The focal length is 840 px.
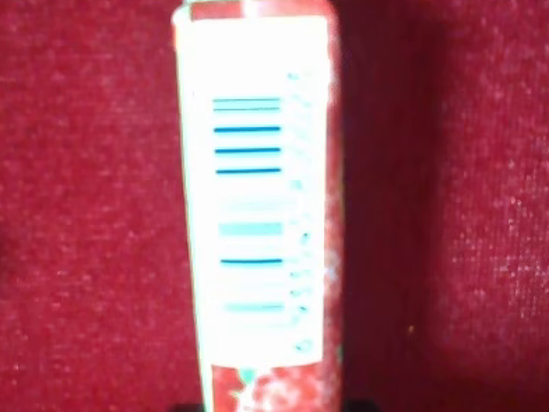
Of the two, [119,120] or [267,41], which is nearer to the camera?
[267,41]

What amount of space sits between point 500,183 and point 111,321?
6.1 cm

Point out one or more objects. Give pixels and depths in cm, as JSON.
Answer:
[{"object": "box", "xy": [254, 221], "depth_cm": 8.6}]

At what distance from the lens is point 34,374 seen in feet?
0.439

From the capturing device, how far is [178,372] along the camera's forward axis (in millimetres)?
132

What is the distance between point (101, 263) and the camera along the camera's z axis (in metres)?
0.126

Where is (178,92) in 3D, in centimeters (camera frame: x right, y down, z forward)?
(-1.3, -1.5, 11.6)

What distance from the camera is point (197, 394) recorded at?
13.4 cm

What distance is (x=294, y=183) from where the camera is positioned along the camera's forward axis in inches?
3.34

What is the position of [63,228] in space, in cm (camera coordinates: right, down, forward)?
(-3.1, 0.3, 12.4)

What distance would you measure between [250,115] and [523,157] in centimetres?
5.0

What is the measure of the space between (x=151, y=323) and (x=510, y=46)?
0.065m

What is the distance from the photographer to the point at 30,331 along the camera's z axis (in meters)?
0.131

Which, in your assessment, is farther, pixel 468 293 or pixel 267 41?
pixel 468 293

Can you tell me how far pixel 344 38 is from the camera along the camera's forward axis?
0.112m

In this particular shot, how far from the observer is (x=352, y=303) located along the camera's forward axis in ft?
0.414

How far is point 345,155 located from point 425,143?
0.011m

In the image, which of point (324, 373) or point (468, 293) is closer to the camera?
point (324, 373)
